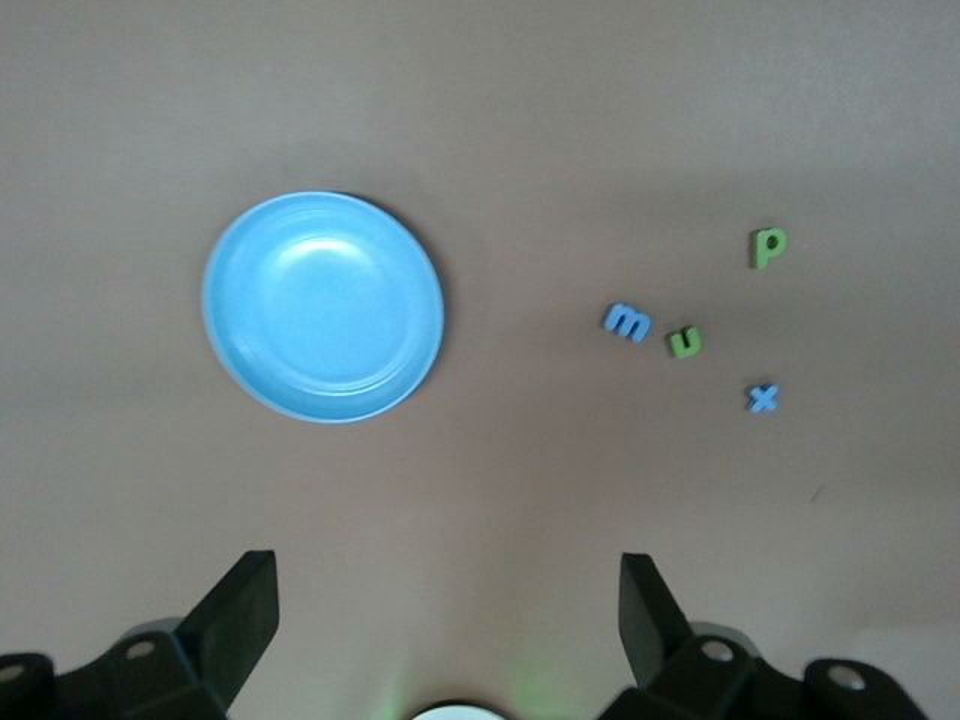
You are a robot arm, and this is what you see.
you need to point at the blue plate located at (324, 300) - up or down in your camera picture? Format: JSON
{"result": "up"}
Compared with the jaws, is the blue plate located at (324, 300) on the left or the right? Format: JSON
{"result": "left"}
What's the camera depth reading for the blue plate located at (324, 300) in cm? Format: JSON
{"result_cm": 50.3}
